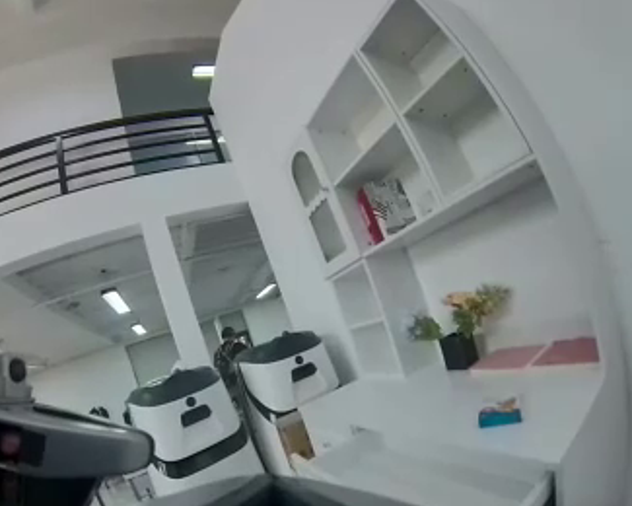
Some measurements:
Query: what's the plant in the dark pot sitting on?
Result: the white desk
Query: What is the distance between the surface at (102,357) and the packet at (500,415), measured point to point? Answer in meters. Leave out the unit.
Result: 6.52
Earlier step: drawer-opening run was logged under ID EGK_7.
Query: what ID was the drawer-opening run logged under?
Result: The drawer-opening run was logged under EGK_7.
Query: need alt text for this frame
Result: Tilted wrist-camera view of a white desk with built-in shelves, an open drawer and two white-and-black machines nearby.
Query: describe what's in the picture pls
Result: A white desk and shelf unit holds a potted plant, some books and a small blue packet, with a drawer pulled open below, two white-and-black machines to the left and a black-railed balcony above.
